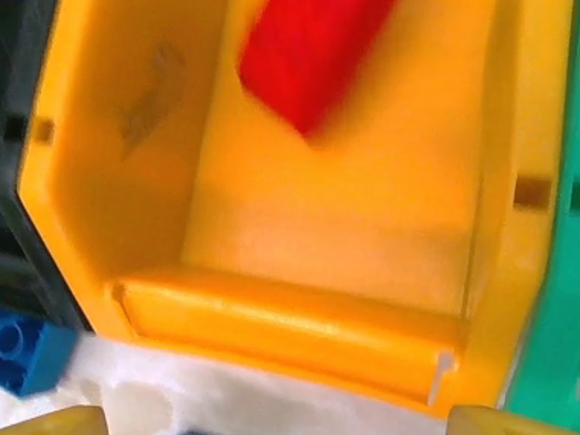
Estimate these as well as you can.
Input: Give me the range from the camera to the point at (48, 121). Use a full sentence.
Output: The point at (48, 121) has a depth from the camera of 14.9 centimetres.
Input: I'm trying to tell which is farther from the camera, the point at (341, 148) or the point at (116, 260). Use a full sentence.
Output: Comparing how far the point at (341, 148) and the point at (116, 260) are from the camera, the farther is the point at (341, 148).
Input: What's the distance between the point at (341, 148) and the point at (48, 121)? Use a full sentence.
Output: The Euclidean distance from the point at (341, 148) to the point at (48, 121) measures 9.8 centimetres.
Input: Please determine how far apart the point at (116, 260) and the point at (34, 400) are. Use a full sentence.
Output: Between the point at (116, 260) and the point at (34, 400), the distance is 9.4 centimetres.
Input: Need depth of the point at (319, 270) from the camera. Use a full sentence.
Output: Looking through the camera, the point at (319, 270) is about 20.4 centimetres away.
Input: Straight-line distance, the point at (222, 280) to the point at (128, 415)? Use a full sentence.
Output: distance from the point at (222, 280) to the point at (128, 415) is roughly 7.0 centimetres
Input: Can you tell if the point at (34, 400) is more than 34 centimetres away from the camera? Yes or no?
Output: no
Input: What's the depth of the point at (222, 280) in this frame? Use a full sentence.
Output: From the viewpoint of this photo, the point at (222, 280) is 19.5 centimetres away.
